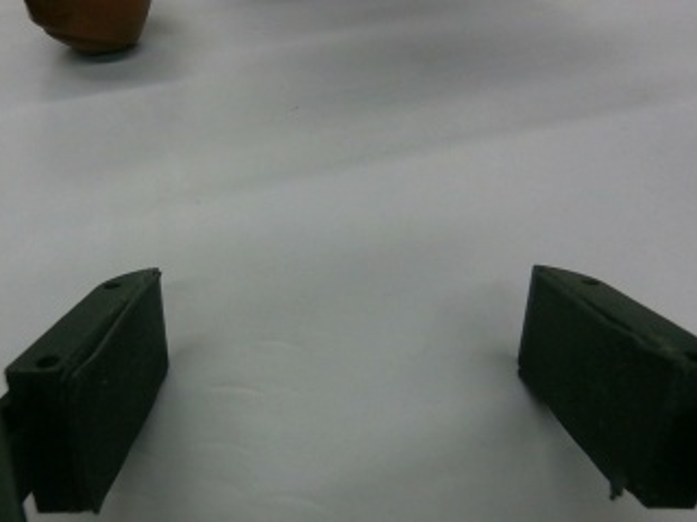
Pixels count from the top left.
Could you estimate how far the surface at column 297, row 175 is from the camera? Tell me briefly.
14.2 cm.

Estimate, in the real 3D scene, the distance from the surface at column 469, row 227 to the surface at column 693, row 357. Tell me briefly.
Approximately 7.3 cm.

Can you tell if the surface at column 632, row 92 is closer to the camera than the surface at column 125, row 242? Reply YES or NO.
NO

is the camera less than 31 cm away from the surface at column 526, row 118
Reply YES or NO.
YES

